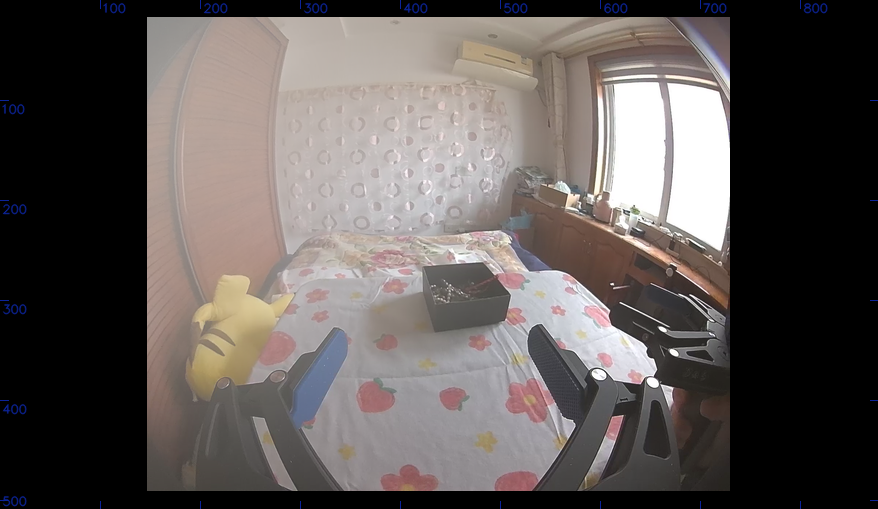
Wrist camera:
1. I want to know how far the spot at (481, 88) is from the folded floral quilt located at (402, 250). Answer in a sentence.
The real-world distance between the spot at (481, 88) and the folded floral quilt located at (402, 250) is approximately 6.0 ft.
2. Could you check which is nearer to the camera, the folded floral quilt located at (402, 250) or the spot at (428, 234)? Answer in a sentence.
Comparing the folded floral quilt located at (402, 250) and the spot at (428, 234), the smaller distance from the camera belongs to the folded floral quilt located at (402, 250).
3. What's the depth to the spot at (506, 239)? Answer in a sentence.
From the lens, the spot at (506, 239) is about 4.7 ft away.
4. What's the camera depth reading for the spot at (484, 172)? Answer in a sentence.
In this image, the depth of the spot at (484, 172) is roughly 6.9 ft.
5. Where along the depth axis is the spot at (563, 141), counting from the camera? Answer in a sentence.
Along the camera's viewing axis, the spot at (563, 141) is 5.7 ft out.
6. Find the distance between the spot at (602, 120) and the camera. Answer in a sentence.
The spot at (602, 120) has a depth from the camera of 4.3 ft.
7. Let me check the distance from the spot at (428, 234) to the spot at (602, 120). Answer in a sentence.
A straight line from the spot at (428, 234) to the spot at (602, 120) would be 7.0 ft long.
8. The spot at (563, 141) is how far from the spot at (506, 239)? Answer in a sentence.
From the spot at (506, 239) to the spot at (563, 141) it is 4.5 ft.
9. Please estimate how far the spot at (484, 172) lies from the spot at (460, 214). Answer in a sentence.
Between the spot at (484, 172) and the spot at (460, 214), the distance is 1.6 ft.
